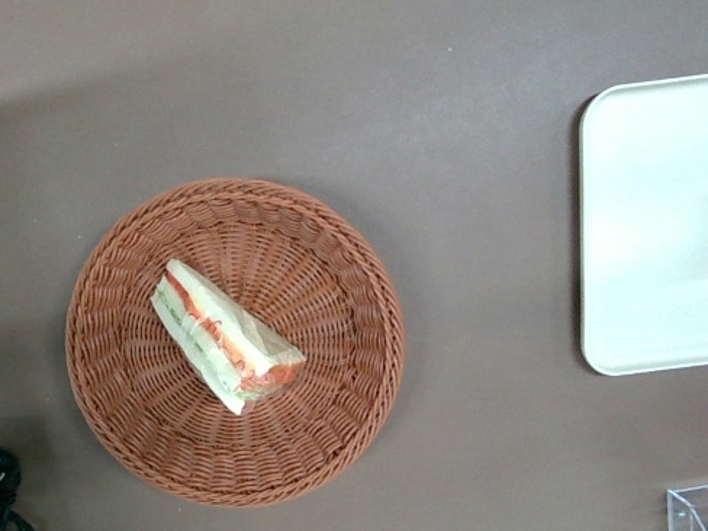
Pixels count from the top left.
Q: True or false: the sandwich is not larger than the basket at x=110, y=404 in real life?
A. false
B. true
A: B
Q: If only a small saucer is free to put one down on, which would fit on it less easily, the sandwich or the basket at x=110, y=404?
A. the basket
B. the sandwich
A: A
